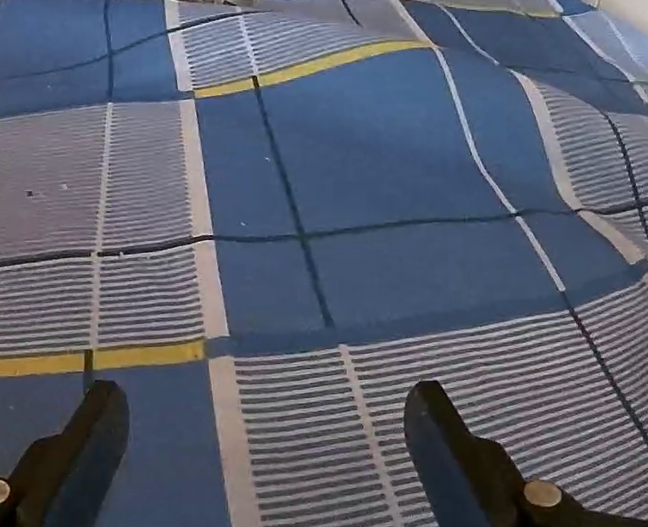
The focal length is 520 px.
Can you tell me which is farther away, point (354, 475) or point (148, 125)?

point (148, 125)

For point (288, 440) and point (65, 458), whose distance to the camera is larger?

point (288, 440)

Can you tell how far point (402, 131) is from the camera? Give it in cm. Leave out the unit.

24.0

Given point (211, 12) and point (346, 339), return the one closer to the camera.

point (346, 339)

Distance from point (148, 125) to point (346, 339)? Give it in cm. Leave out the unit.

14.3

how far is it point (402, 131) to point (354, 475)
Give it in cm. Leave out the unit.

16.4

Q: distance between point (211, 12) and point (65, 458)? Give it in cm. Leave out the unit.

25.3

